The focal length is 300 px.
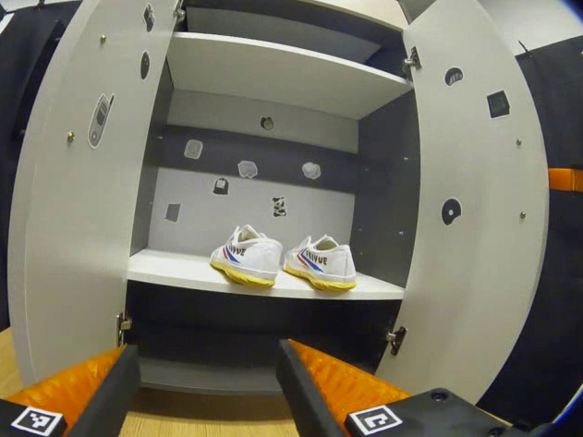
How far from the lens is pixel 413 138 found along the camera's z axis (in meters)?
0.50

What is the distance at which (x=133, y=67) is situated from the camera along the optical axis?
0.726 ft

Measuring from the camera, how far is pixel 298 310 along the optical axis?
0.72m

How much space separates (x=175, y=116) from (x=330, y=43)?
1.388 feet

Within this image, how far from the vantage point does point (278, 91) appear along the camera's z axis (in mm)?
594

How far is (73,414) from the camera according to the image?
2.24 inches

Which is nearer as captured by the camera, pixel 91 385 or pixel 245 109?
pixel 91 385

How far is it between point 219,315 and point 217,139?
462 millimetres

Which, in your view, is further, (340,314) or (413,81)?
(340,314)

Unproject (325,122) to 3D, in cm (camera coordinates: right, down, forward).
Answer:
(9.4, -26.0, 68.6)

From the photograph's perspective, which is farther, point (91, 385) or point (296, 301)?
point (296, 301)

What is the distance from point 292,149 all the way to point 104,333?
0.56m

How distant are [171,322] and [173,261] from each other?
10.55 inches

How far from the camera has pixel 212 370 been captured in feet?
1.57

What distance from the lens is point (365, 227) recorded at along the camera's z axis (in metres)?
0.65

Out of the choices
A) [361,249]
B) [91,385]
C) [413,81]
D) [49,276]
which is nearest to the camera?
[91,385]

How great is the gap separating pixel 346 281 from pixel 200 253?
1.140ft

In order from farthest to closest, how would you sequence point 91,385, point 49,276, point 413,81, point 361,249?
1. point 361,249
2. point 413,81
3. point 49,276
4. point 91,385

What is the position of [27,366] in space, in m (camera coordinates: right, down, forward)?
(-0.147, 0.106, 0.101)

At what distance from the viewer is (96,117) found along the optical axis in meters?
0.17

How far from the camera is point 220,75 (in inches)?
20.52

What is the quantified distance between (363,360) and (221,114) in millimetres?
679

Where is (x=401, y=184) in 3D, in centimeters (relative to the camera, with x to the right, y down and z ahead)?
(21.5, -7.1, 54.0)
